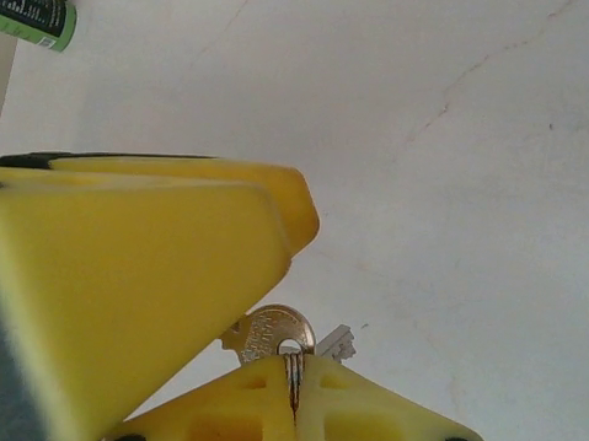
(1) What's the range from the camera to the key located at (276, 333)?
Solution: 4.1 inches
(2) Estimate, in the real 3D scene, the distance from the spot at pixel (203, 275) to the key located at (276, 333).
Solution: 1.7 inches
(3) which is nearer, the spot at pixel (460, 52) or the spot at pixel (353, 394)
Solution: the spot at pixel (353, 394)
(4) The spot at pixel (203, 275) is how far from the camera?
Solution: 2.5 inches
